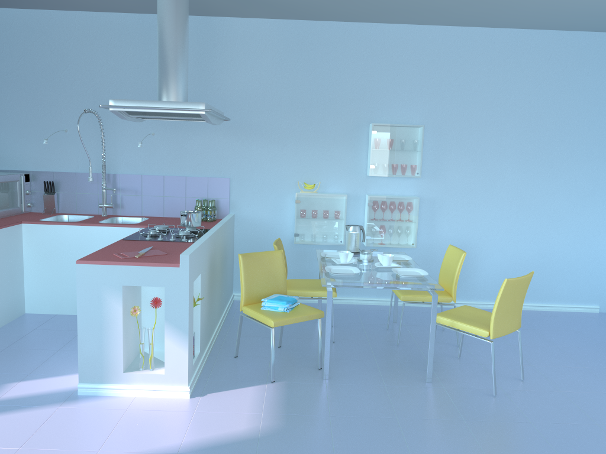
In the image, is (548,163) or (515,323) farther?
(548,163)

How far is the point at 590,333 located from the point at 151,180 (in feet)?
12.9

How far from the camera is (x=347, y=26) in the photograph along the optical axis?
14.8ft

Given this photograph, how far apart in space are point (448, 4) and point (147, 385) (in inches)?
132

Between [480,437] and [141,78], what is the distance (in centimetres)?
382

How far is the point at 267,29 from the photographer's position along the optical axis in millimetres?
4523

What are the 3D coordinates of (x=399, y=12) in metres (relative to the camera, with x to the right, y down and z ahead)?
(0.76, -1.71, 4.17)

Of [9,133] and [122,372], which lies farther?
[9,133]

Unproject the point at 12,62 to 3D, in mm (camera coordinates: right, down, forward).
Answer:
(-2523, -1424, 4551)

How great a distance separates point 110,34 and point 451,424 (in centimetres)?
405

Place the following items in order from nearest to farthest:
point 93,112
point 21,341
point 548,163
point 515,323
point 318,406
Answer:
point 318,406 < point 515,323 < point 21,341 < point 93,112 < point 548,163

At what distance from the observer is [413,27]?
4528 mm

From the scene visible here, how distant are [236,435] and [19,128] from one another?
3.56 m

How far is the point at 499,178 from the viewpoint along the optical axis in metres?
4.71

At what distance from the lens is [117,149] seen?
15.3 feet

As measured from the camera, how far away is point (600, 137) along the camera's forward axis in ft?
15.3

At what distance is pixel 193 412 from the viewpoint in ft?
8.95

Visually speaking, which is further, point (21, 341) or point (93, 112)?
point (93, 112)

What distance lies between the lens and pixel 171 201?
470cm

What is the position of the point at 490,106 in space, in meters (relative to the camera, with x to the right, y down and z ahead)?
(1.66, -1.07, 4.63)

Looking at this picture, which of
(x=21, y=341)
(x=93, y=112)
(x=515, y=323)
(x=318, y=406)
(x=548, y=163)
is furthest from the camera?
(x=548, y=163)

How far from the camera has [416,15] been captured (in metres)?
4.22

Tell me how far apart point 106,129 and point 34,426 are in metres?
2.81
